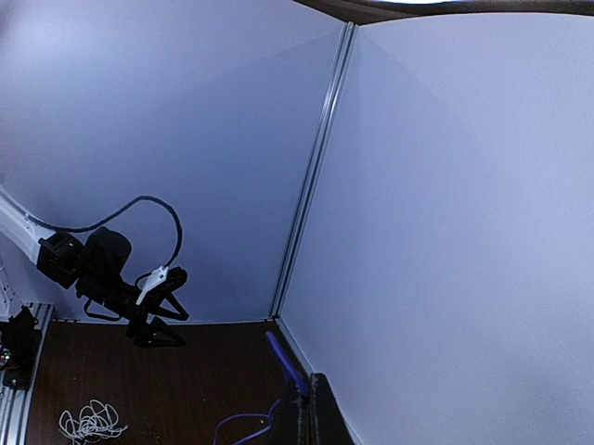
The spot at 48,95 sits 20.4 in from the camera.
The actual distance between the spot at 48,95 and the spot at 206,158 is close to 17.1 in.
The estimated depth of the spot at 186,386 from the camera is 25.5 in.
The spot at 48,196 and the spot at 294,68 are 28.0 in apart.
The camera is separated from the spot at 206,158 by 29.8 in.
The distance from the camera to the spot at 48,196 is 23.7 in.
